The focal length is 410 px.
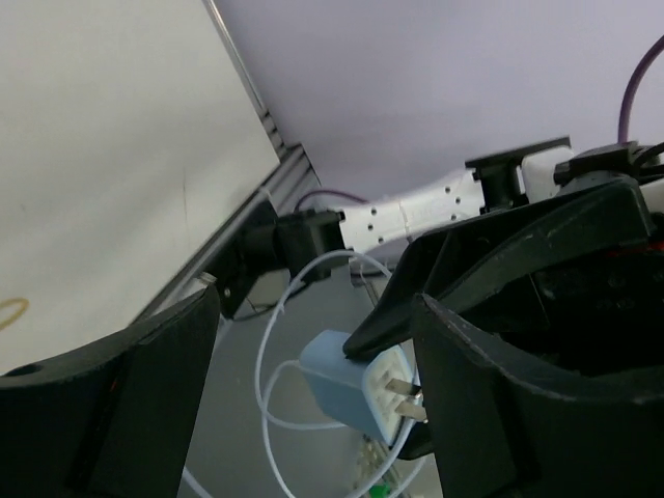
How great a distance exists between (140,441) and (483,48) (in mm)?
657

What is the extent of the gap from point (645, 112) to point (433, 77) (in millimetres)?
317

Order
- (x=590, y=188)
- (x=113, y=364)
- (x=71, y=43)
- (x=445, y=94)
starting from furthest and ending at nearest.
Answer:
(x=445, y=94) > (x=71, y=43) > (x=590, y=188) > (x=113, y=364)

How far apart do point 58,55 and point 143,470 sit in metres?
0.424

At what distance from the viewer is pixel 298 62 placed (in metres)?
0.674

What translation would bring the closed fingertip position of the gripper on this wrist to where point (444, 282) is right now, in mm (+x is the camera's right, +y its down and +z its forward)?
(56, -4, 28)

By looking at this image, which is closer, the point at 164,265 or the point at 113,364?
the point at 113,364

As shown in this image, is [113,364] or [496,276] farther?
[496,276]

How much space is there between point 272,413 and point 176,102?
16.93 inches

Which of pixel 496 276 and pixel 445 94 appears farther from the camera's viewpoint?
pixel 445 94

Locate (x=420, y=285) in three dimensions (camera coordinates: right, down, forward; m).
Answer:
(0.042, 0.016, 0.190)

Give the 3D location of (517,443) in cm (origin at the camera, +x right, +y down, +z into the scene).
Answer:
(3.1, 3.2, 6.6)

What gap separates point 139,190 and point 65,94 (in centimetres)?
10.8

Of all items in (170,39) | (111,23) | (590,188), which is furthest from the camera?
(170,39)

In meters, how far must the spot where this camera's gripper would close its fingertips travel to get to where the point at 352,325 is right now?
0.710

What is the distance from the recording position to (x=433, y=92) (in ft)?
2.108

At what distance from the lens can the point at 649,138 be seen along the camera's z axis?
614 millimetres

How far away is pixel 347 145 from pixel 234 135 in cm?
22.3

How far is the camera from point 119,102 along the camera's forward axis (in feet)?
1.402

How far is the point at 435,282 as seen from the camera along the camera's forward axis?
175mm

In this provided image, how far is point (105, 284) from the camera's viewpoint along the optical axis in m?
0.378

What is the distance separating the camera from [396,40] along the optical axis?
61.2 centimetres

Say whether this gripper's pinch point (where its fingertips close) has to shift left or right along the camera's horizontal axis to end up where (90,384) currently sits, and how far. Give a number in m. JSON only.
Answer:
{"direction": "left", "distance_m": 0.037}

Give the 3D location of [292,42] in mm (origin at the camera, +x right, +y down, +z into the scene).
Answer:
(-62, -341, 656)

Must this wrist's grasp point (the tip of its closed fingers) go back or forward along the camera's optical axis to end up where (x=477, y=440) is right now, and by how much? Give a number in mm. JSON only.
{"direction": "back", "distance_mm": 66}

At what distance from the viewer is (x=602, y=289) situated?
6.58 inches

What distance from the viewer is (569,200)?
15.3 cm
